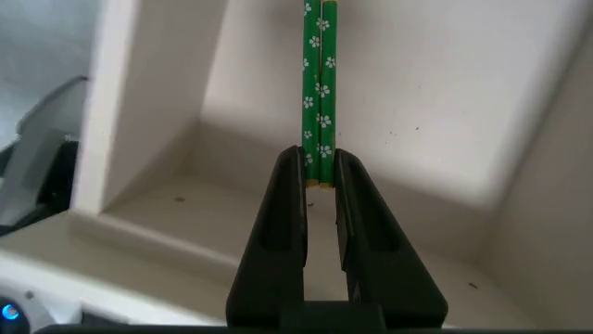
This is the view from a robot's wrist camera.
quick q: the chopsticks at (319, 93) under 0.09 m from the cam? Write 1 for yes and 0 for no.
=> 0
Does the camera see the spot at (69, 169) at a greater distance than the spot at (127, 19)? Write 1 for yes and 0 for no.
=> 1
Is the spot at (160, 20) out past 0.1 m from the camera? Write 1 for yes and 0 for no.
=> 1
